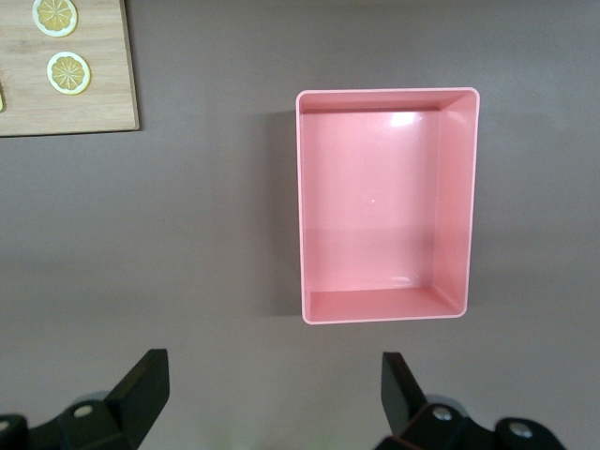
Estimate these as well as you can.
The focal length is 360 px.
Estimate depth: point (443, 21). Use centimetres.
~54.5 cm
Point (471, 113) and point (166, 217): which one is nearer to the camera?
point (471, 113)
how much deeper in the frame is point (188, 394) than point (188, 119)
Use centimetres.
~8.8 cm
